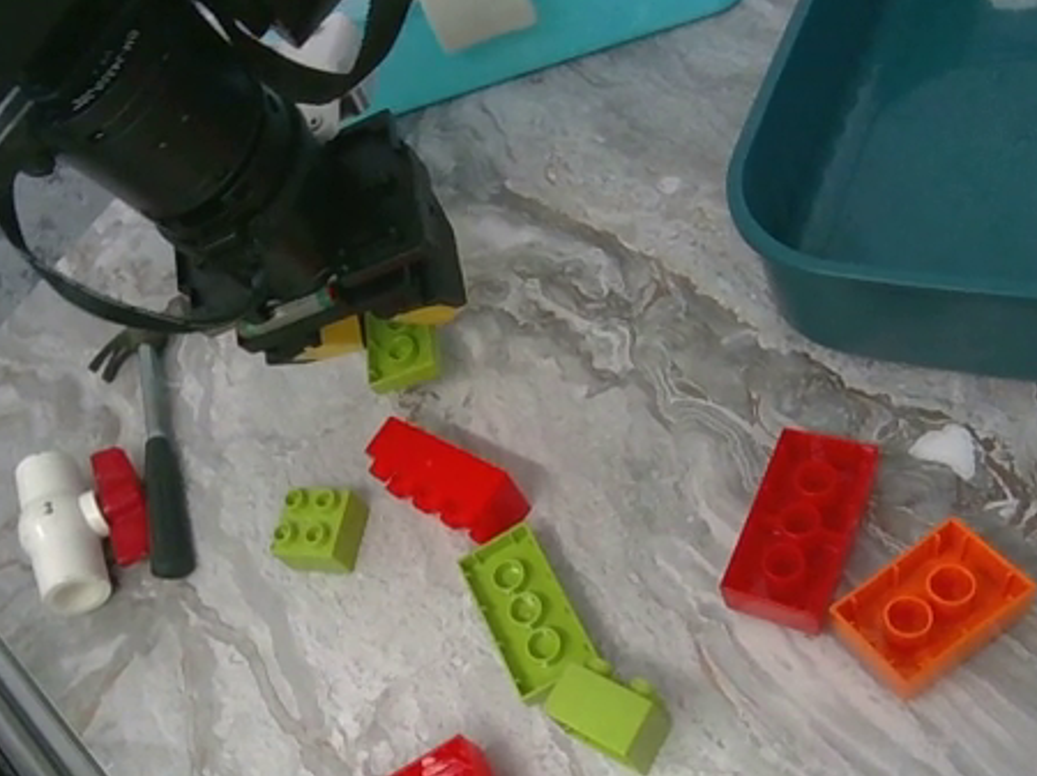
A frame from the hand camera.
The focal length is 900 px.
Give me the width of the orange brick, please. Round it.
3 cm.
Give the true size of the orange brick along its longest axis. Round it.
5 cm.
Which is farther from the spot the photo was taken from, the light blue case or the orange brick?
The light blue case.
